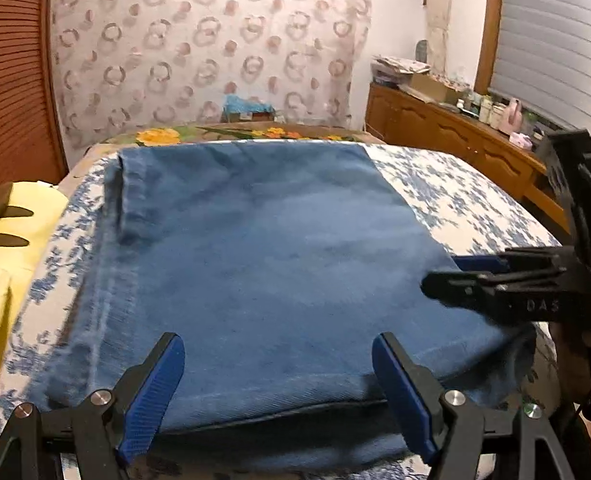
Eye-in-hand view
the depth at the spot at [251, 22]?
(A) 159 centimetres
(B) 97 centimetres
(A) 159 centimetres
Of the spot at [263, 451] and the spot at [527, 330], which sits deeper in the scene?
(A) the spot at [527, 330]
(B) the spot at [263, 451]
(A) the spot at [527, 330]
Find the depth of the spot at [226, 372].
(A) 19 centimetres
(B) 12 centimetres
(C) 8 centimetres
(B) 12 centimetres
